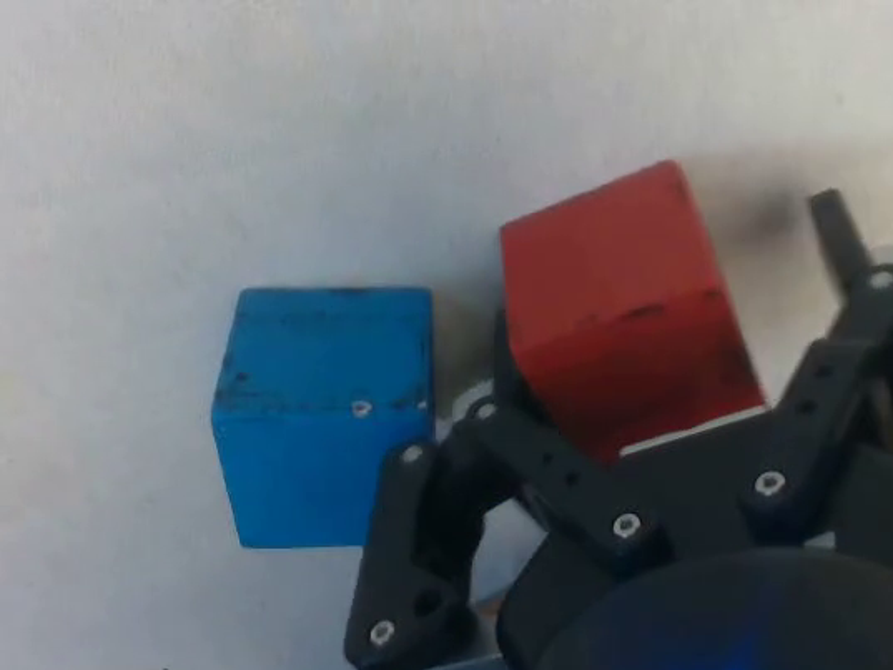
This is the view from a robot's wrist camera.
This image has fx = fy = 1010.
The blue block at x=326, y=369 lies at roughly 24.2 cm from the camera.
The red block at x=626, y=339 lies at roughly 20.6 cm from the camera.
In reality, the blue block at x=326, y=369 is 5.0 cm wide.
